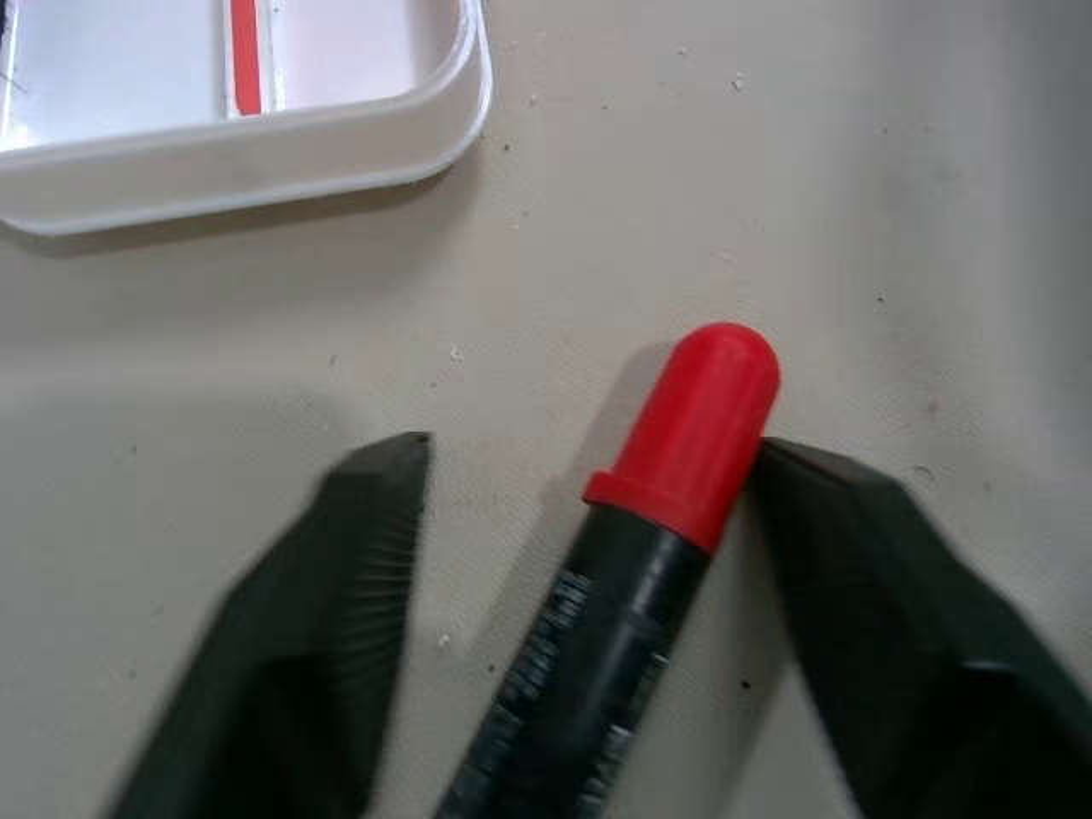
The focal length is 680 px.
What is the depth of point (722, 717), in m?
0.09
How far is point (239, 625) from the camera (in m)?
0.07
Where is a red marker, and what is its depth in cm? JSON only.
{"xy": [551, 743], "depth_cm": 7.9}
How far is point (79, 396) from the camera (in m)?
0.11
